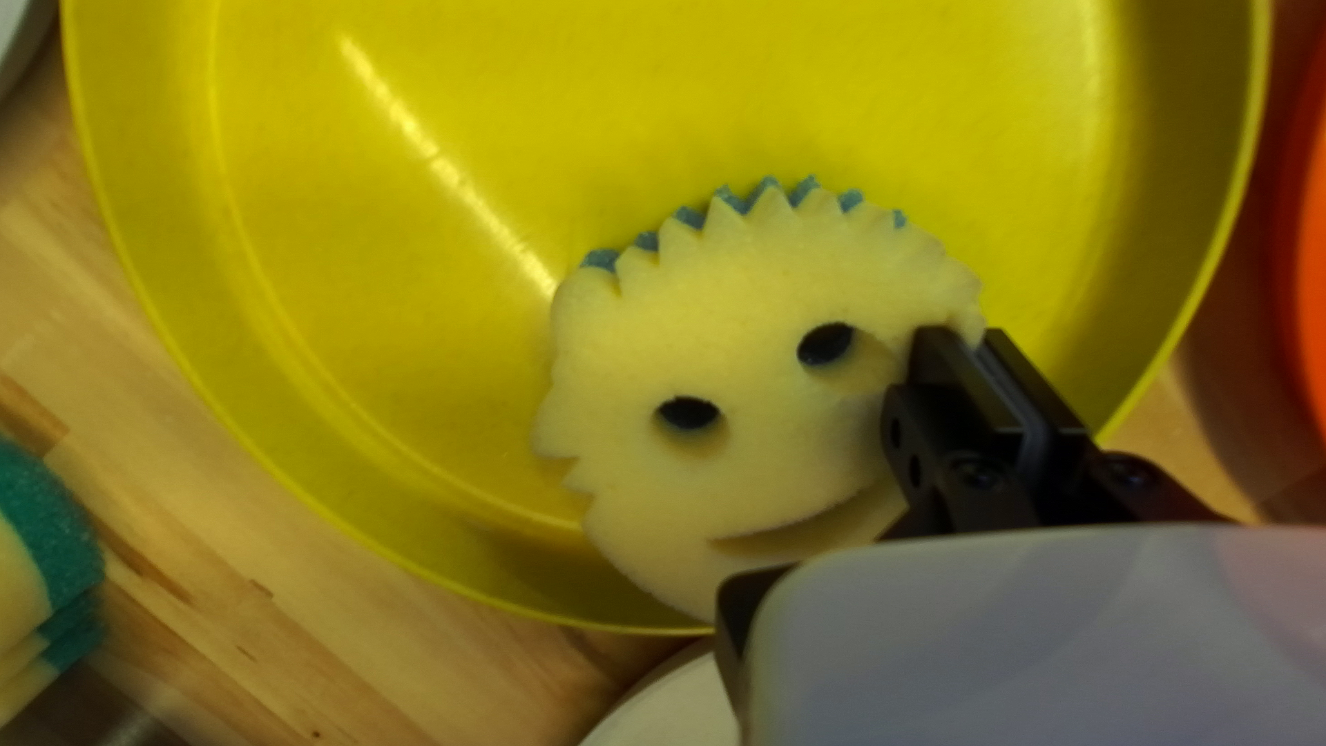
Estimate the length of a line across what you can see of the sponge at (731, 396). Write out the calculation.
Physical size ≈ 9.9 cm
Edge pixels: (563, 480), (976, 275)
Size in pixels = √((976 - 563)² + (480 - 275)²) = 461 px
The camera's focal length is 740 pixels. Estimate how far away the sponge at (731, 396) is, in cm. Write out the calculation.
Distance = focal length × physical size / size in pixels = 740 × 9.9 / 461 = 15.9 cm
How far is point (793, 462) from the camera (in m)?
0.17
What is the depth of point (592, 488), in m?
0.17
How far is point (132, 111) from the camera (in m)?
0.17
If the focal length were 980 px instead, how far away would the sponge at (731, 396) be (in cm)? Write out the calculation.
Distance = focal length × physical size / size in pixels = 980 × 9.9 / 461 = 21.0 cm
